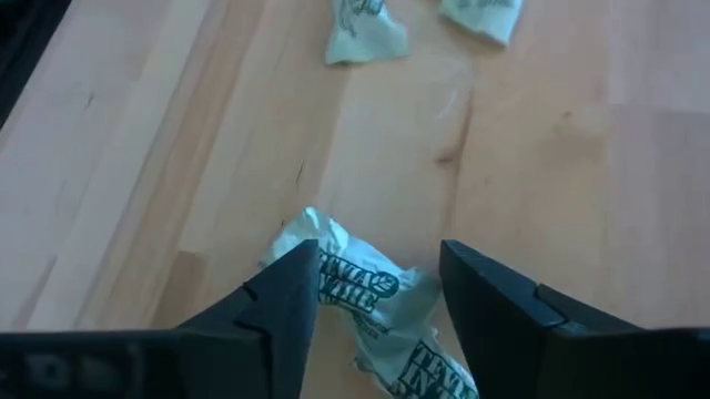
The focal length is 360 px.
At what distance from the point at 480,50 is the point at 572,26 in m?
0.034

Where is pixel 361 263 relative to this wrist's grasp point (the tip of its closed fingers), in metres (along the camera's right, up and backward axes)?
(-0.008, -0.001, 0.000)

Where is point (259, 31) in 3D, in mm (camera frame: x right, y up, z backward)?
(-39, 68, -148)

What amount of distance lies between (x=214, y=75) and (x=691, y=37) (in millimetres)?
173

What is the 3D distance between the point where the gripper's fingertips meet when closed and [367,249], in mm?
8

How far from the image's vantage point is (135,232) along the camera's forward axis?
12.7 cm

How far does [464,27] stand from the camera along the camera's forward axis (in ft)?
0.444

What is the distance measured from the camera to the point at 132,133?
140 millimetres

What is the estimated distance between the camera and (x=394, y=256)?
4.46 inches

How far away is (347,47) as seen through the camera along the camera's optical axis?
0.135 metres

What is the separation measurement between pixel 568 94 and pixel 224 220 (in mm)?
125

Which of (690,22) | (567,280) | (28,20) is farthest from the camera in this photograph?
(28,20)

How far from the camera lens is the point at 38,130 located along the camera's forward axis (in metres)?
0.147

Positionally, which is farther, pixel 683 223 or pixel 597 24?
pixel 597 24

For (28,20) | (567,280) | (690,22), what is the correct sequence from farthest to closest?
(28,20), (690,22), (567,280)

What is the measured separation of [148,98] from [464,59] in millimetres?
124

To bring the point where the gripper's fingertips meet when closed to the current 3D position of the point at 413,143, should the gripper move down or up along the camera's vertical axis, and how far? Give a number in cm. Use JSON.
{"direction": "up", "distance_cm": 3.7}

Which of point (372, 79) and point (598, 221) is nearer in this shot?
point (598, 221)

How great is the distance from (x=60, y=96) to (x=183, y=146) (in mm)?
66

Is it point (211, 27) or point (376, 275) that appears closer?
point (376, 275)

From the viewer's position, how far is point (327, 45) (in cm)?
13.9

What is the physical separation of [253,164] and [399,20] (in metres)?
0.079

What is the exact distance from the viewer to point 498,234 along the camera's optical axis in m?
0.111

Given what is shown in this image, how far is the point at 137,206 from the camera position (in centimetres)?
13.0

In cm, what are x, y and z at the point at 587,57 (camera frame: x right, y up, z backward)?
(8.2, 4.9, -12.6)

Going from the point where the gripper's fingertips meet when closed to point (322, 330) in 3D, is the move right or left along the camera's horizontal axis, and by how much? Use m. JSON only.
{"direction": "left", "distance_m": 0.020}

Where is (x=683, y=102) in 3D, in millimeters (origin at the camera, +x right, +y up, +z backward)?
(107, 31, -117)
